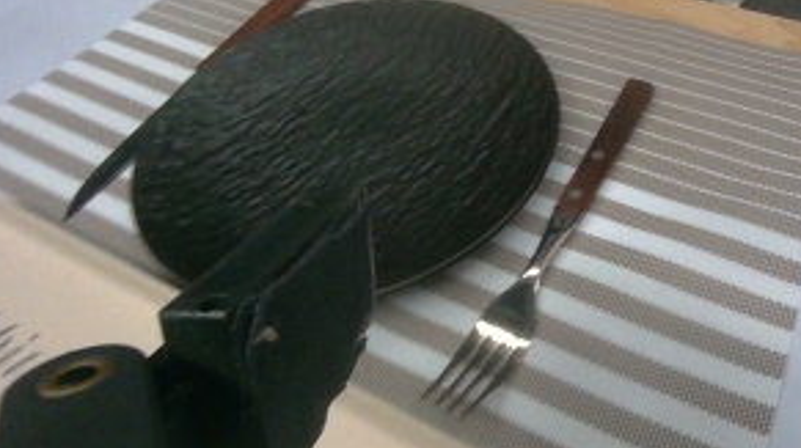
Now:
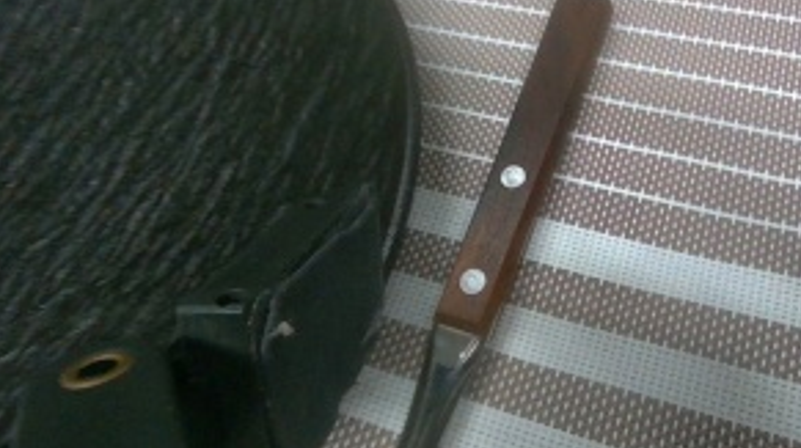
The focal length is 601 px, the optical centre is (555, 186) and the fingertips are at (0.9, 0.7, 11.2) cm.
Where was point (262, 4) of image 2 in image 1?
[475, 62]
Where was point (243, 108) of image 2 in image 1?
[462, 108]
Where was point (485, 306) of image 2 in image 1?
[579, 206]
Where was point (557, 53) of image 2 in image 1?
[625, 107]
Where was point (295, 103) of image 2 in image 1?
[491, 109]
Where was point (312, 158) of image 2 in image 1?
[500, 132]
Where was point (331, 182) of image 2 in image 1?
[512, 143]
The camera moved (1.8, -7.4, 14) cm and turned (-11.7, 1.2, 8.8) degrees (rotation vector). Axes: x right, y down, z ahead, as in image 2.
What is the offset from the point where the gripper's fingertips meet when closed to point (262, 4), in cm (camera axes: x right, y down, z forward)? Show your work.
In image 1: (475, 62)
Lens distortion: small
Without the rotation = (475, 62) rotated by (11.7, -1.2, -8.8) degrees = (427, -58)
Parallax in x = 427 - 262 = 165 px
Pixels from centre = 427 - 555 = -128 px
Depth = (focal length × move right - pixels from centre × move ahead) / parallax = (601 × 1.8 - (-128) × 14) / 165 = (1081.8 - (-1792)) / 165 = 2873.8 / 165 = 17.4 cm
Right of the camera = (x - centre x) × depth / focal length = (262 - 555) × 17.4 / 601 = -8.5 cm
Down from the camera = (y - centre y) × depth / focal length = (4 - 186) × 17.4 / 601 = -5.3 cm
Offset = (right, down, depth) - fingertips = (-8.5, -5.3, 17.4) - (0.9, 0.7, 11.2) = (-9.4, -6.0, 6.2) cm
Between the fingers? no
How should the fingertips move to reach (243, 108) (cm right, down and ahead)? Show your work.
In image 1: (462, 108)
Lens distortion: small
Without the rotation = (462, 108) rotated by (11.7, -1.2, -8.8) degrees = (423, -5)
Parallax in x = 423 - 243 = 180 px
Pixels from centre = 423 - 555 = -132 px
Depth = (focal length × move right - pixels from centre × move ahead) / parallax = (601 × 1.8 - (-132) × 14) / 180 = (1081.8 - (-1848)) / 180 = 2929.8 / 180 = 16.3 cm
Right of the camera = (x - centre x) × depth / focal length = (243 - 555) × 16.3 / 601 = -8.5 cm
Down from the camera = (y - centre y) × depth / focal length = (108 - 186) × 16.3 / 601 = -2.1 cm
Offset = (right, down, depth) - fingertips = (-8.5, -2.1, 16.3) - (0.9, 0.7, 11.2) = (-9.4, -2.8, 5.1) cm
Between the fingers? no
